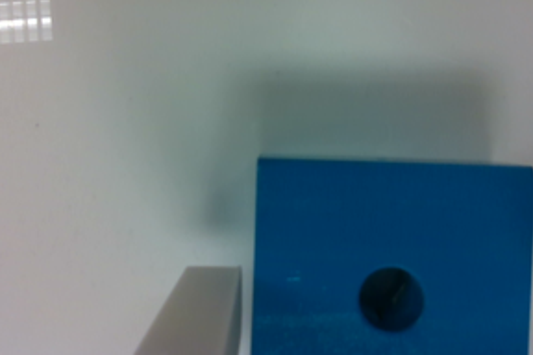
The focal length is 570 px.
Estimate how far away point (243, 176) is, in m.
0.17
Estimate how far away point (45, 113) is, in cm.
17.1
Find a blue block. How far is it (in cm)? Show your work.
Pixel: (337, 220)
Endpoints: (256, 256), (530, 264)
Span in the image = sqrt((530 - 256)^2 + (264 - 256)^2) = 274 px
True span: about 6.9 cm
Depth = focal length * true span / span in the image = 570 * 6.9 / 274 = 14.4 cm
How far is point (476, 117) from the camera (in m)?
0.17
